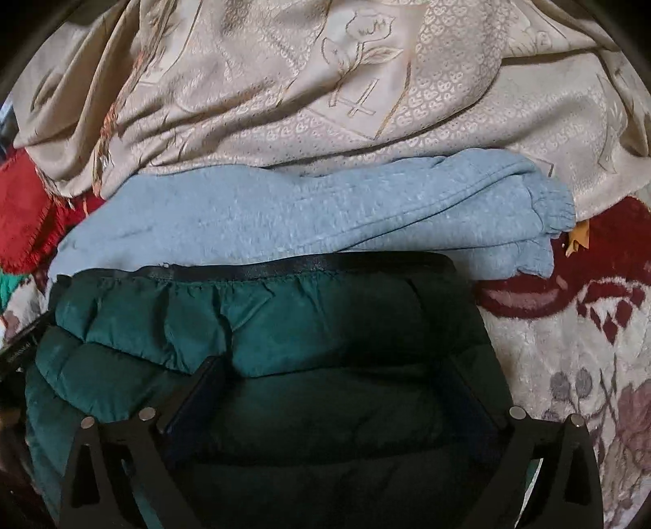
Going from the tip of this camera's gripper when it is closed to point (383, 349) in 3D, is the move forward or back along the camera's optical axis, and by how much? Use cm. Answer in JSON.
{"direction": "back", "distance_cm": 2.1}

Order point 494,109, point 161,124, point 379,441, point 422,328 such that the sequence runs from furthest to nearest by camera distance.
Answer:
point 161,124, point 494,109, point 422,328, point 379,441

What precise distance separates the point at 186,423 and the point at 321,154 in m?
0.24

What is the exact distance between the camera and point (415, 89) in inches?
6.45

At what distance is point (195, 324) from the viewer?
0.12 meters

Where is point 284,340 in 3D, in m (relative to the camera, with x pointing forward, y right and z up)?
(0.112, -0.020, -0.025)

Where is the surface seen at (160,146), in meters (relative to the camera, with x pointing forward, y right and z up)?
(0.224, -0.209, 0.173)

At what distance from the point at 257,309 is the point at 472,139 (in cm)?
22.7

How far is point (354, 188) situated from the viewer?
195 millimetres

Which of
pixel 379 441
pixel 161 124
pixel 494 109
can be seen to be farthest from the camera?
pixel 161 124

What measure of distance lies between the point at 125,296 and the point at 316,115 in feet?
0.74

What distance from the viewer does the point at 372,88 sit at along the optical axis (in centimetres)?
17.7

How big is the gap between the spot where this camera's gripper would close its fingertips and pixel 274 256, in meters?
0.10

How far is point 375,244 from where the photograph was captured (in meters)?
0.18

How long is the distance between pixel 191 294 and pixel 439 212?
0.18m

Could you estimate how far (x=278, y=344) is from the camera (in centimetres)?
11.1

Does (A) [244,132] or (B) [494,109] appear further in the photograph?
(A) [244,132]

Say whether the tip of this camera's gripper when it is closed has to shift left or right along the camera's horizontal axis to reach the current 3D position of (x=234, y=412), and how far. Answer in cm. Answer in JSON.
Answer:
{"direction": "left", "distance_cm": 4.2}

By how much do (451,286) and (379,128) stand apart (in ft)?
0.53

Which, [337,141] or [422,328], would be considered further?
[337,141]

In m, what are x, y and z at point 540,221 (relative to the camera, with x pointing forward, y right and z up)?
(0.139, 0.164, 0.050)

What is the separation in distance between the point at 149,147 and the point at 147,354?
27.0 centimetres

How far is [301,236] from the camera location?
189 millimetres

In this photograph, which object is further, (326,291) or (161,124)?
(161,124)

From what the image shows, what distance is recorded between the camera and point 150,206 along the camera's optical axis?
0.795ft

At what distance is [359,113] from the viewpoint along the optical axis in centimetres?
19.1

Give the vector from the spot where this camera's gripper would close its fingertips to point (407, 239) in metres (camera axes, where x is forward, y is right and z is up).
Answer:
(0.050, 0.057, 0.072)
